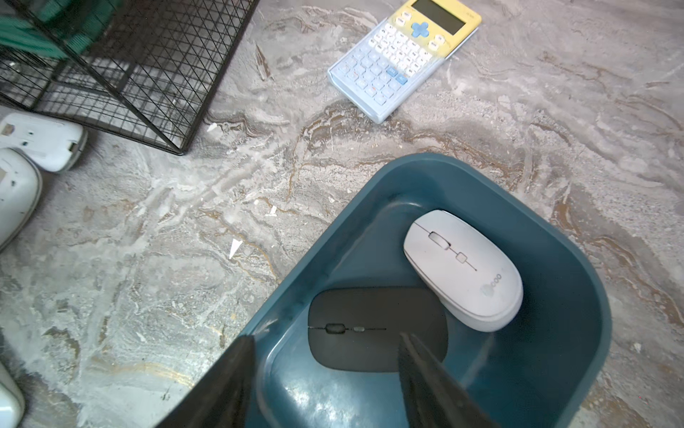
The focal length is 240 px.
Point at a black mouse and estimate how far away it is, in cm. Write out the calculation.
Pixel: (369, 325)
Edges: (308, 329), (447, 329)
Apparent span = 447 − 308 = 139 px
Physical span ≈ 11.1 cm
Distance = focal length × physical span ÷ apparent span = 240 × 11.1 ÷ 139 = 19.2 cm
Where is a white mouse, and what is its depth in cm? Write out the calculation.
Pixel: (462, 270)
Edges: (438, 296), (491, 241)
Apparent span = √((491 − 438)² + (296 − 241)²) = 76 px
Physical span ≈ 6.1 cm
Distance = focal length × physical span ÷ apparent span = 240 × 6.1 ÷ 76 = 19.3 cm
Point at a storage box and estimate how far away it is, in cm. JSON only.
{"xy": [561, 238], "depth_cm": 15.3}
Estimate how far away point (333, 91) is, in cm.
26.8
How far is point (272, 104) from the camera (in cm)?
26.9
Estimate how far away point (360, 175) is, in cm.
24.3
